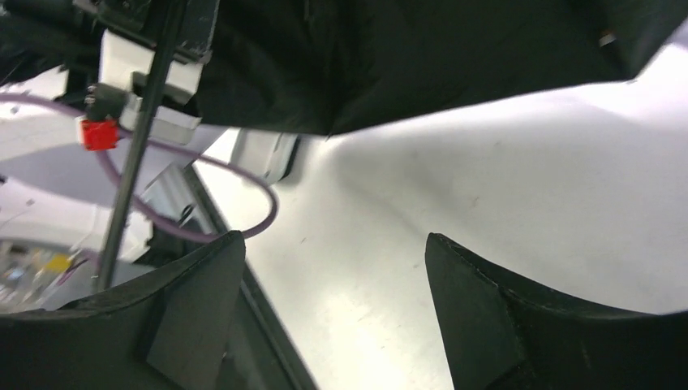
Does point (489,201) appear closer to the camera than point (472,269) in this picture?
no

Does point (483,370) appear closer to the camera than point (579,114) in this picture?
yes

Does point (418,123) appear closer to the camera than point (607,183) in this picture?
no

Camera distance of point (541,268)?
0.449 metres

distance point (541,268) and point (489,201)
0.112 metres

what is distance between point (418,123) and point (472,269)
0.541 metres

